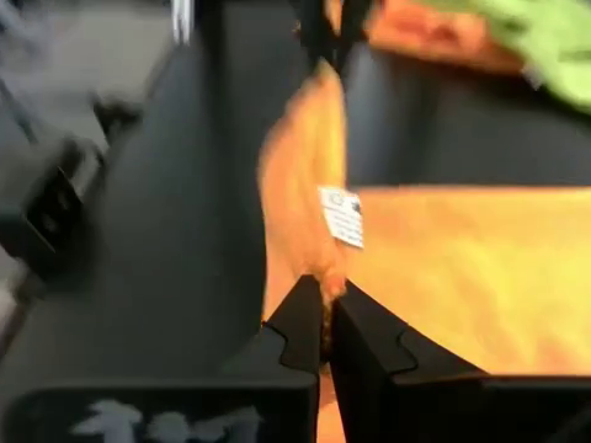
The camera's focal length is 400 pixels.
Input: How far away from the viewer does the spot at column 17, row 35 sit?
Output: Somewhere near 54.5 in.
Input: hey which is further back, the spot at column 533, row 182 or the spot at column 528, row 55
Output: The spot at column 528, row 55 is farther.
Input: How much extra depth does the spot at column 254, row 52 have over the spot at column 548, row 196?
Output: Around 4.8 in, I think.
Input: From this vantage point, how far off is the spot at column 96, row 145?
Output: 11.1 in, roughly.
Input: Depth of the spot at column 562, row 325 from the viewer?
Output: That's 7.8 in.
